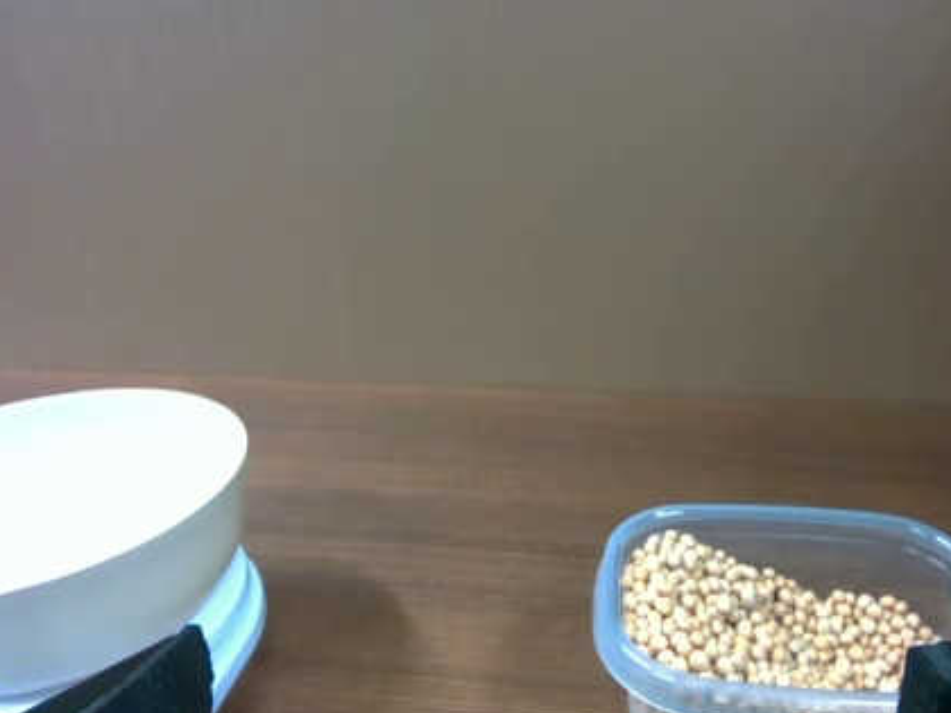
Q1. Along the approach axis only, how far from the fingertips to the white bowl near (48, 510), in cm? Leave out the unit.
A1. 23.5

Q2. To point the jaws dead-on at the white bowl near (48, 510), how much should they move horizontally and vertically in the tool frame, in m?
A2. left by 0.260, down by 0.127

